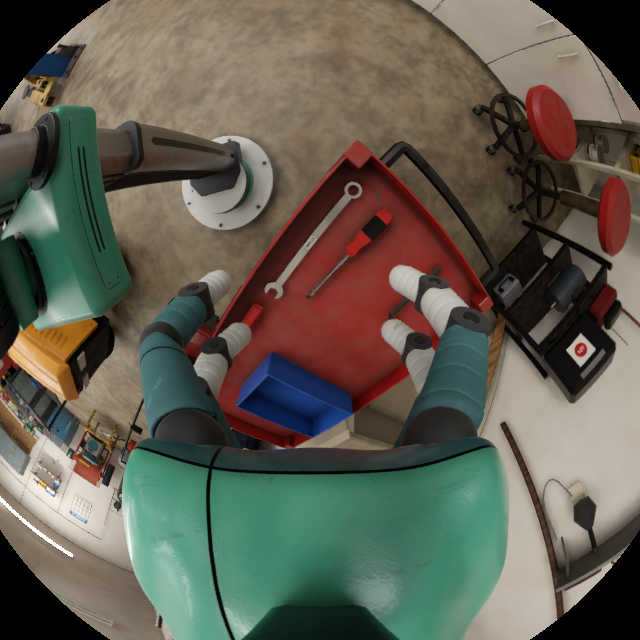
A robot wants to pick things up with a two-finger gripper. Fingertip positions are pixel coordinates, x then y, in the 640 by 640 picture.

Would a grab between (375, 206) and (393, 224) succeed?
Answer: No

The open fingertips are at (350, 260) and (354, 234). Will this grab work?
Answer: No

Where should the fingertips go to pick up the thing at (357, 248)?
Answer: [[348, 233], [372, 248]]

